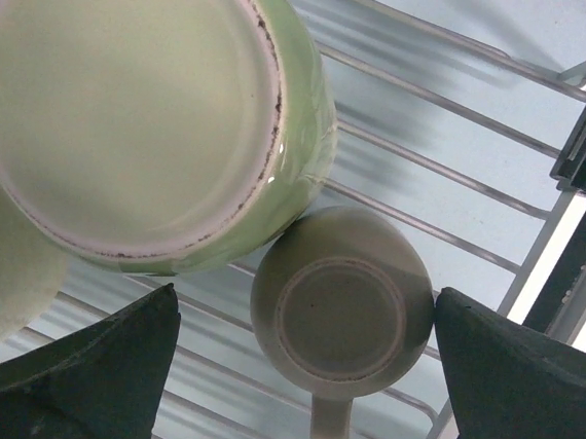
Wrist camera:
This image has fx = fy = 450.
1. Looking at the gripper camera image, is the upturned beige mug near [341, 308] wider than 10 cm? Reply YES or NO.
NO
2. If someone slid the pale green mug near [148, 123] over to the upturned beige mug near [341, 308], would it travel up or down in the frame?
Down
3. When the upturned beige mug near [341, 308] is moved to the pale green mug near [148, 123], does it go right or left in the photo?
Left
